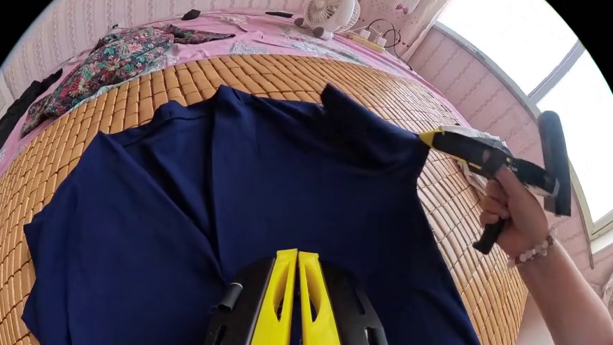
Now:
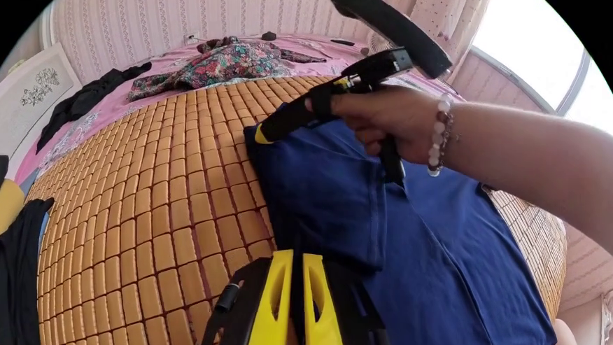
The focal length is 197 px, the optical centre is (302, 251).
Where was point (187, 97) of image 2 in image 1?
[51, 130]
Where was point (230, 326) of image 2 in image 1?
on the gripper
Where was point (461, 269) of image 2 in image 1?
out of view
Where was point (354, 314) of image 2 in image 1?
on the gripper
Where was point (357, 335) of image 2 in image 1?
on the gripper
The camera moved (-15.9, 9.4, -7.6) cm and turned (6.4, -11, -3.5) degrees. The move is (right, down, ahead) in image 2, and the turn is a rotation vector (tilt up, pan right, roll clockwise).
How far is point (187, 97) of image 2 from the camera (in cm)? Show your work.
In image 1: (51, 130)
Lens distortion: too large to triangulate
Depth ~ 28.4 cm
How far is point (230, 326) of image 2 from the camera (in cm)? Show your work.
In image 1: it moves with the camera, so can't triangulate
Depth ~ 7.3 cm
